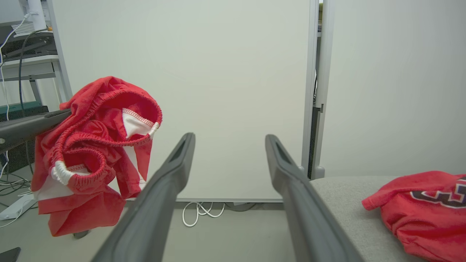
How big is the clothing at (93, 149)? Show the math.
Physical size: about 20.3 cm
Opposite edges: (72, 233), (112, 77)
Size in pixels = sqrt((112 - 72)^2 + (233 - 77)^2) = 161 px
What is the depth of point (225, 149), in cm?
75.6
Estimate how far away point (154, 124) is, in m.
0.230
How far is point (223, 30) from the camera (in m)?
0.620
